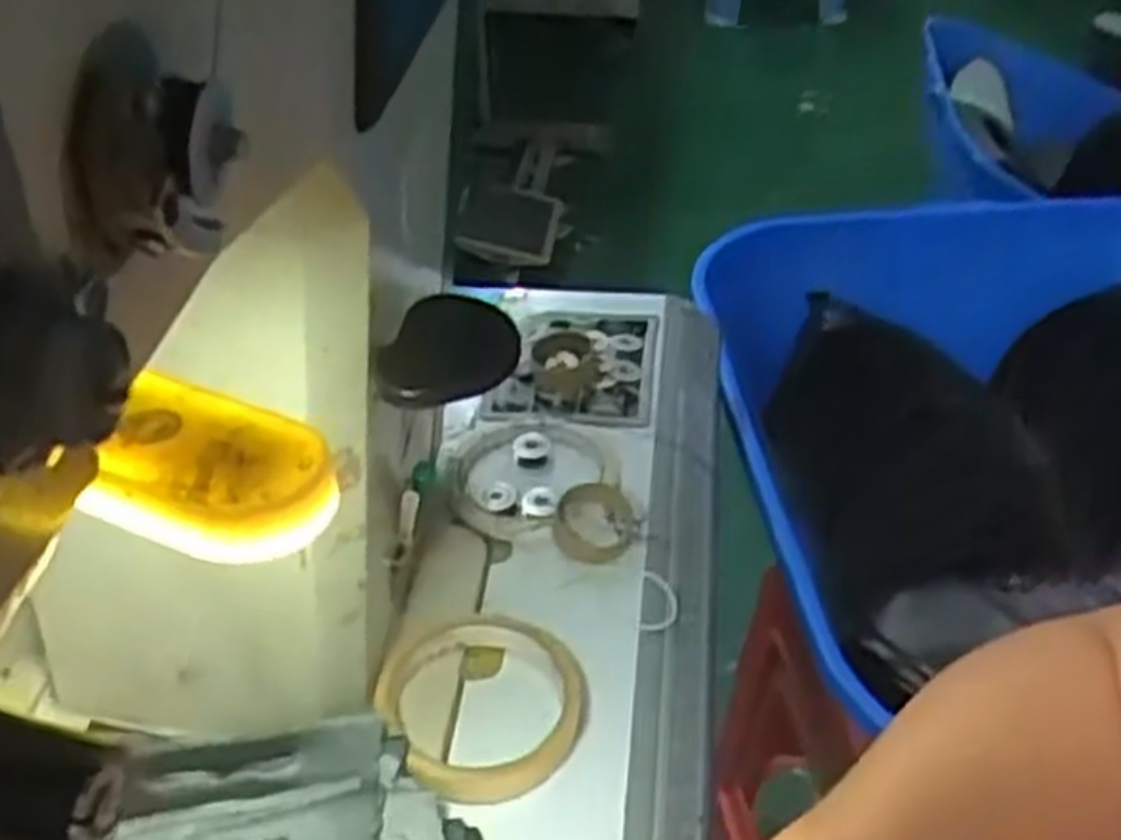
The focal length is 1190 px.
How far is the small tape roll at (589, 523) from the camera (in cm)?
59.8
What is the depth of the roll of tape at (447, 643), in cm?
52.1
